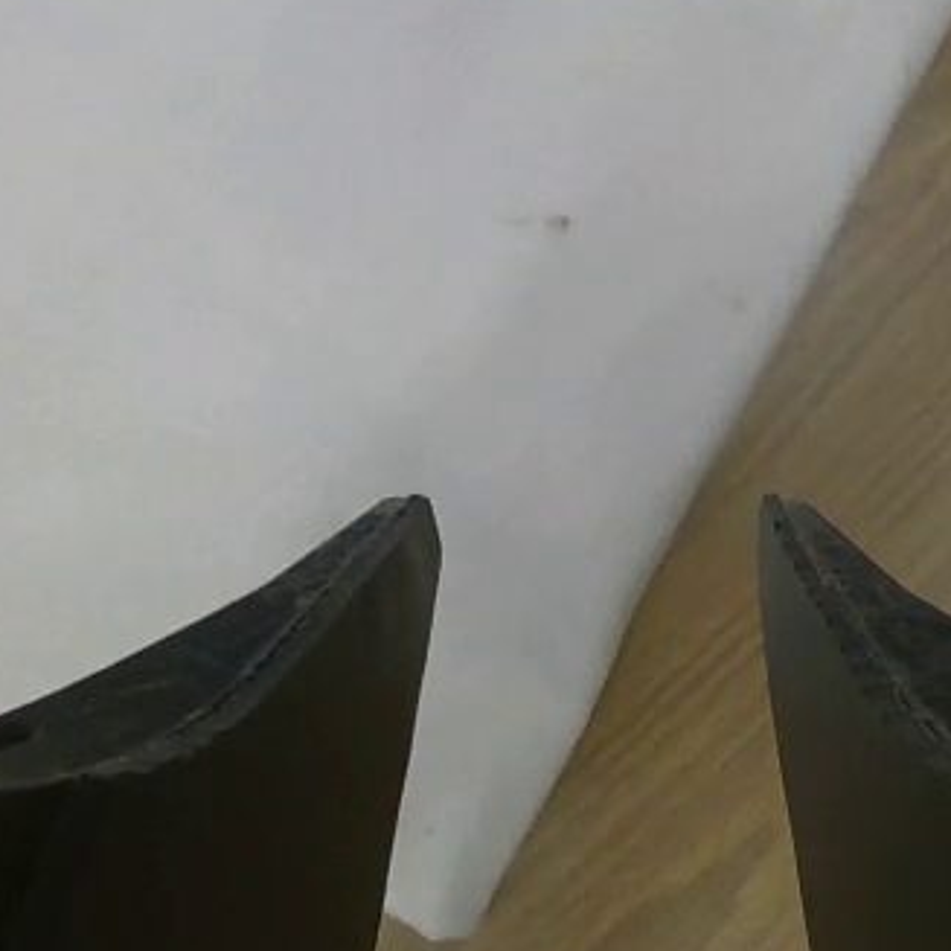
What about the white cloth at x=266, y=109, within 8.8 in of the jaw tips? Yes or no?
Yes.

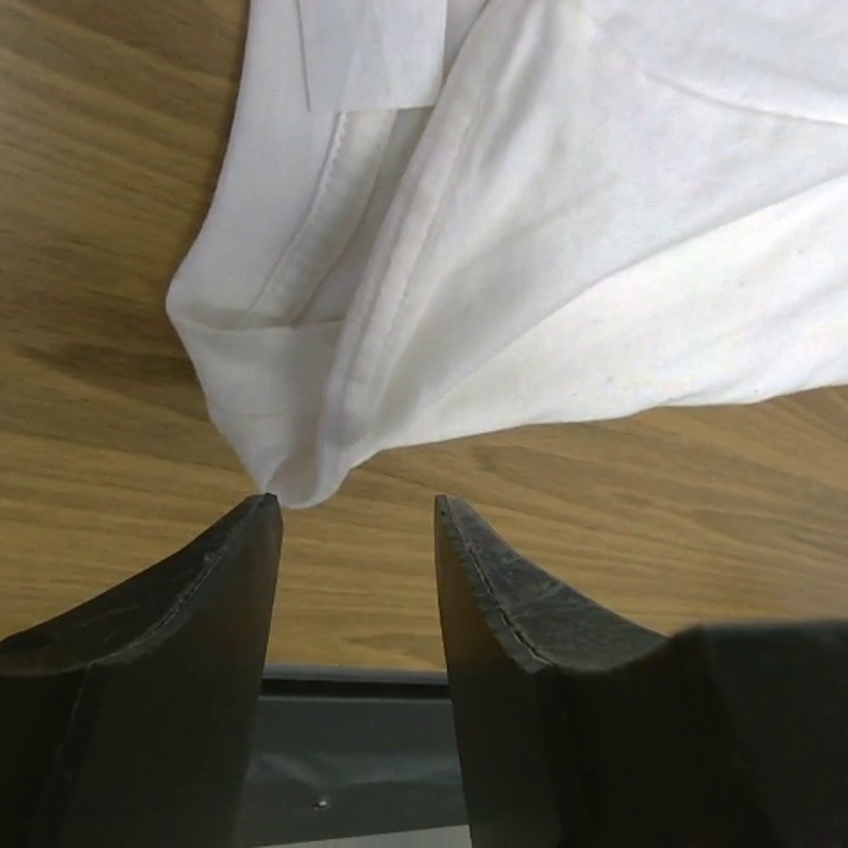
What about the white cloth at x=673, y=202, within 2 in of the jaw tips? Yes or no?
No.

